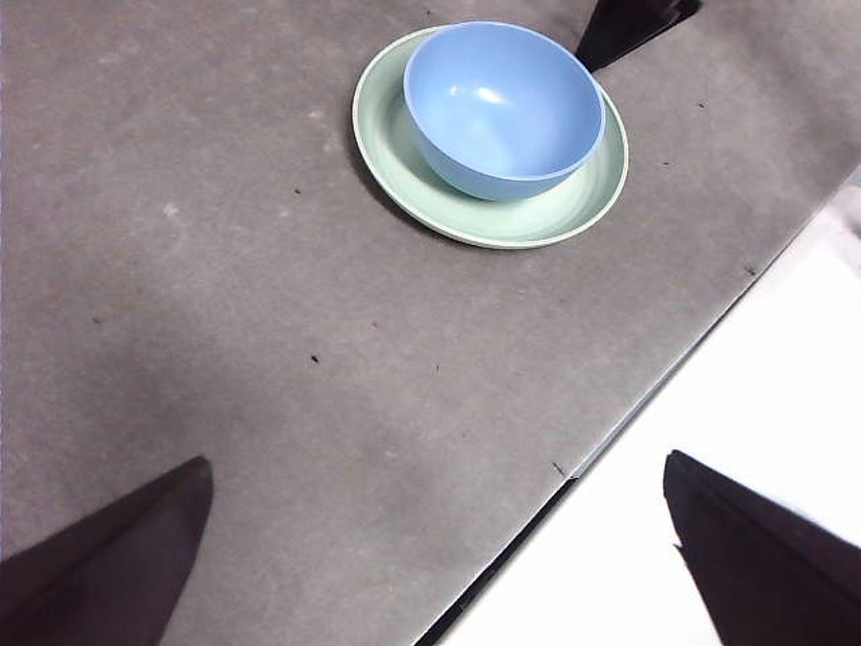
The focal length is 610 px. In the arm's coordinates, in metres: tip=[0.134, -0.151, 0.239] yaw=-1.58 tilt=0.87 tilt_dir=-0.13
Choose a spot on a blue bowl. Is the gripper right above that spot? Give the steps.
Blue bowl: at (506, 111)
Spot straight below the gripper: (384, 588)
Error right in the picture ≈ 0.078 m
Error up in the picture ≈ 0.333 m
Picture right, in the arm's axes = (cos(yaw), sin(yaw)) = (cos(-1.58), sin(-1.58)) = (-0.009, -1.000)
Picture up, in the arm's axes = (-sin(yaw), cos(yaw)) = (1.000, -0.009)
Move = error right · picture right + error up · picture up = 0.078 · (-0.009, -1.000) + 0.333 · (1.000, -0.009) = (0.332, -0.081) m
Goal = tip + move = (0.134, -0.151) + (0.332, -0.081) = (0.466, -0.232) m
Length of the move = √(0.332² + (-0.081)²) = 0.342 m
Lined up (within 0.02 m)? 0.342 ≥ 0.02, so no
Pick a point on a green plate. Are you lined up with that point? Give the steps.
Green plate: at (540, 221)
Spot straight below the gripper: (384, 588)
Error right in the picture ≈ 0.099 m
Error up in the picture ≈ 0.237 m
Picture right, in the arm's axes = (cos(yaw), sin(yaw)) = (cos(-1.58), sin(-1.58)) = (-0.009, -1.000)
Picture up, in the arm's axes = (-sin(yaw), cos(yaw)) = (1.000, -0.009)
Move = error right · picture right + error up · picture up = 0.099 · (-0.009, -1.000) + 0.237 · (1.000, -0.009) = (0.236, -0.101) m
Goal = tip + move = (0.134, -0.151) + (0.236, -0.101) = (0.370, -0.252) m
Length of the move = √(0.236² + (-0.101)²) = 0.257 m
Lined up (within 0.02 m)? 0.257 ≥ 0.02, so no
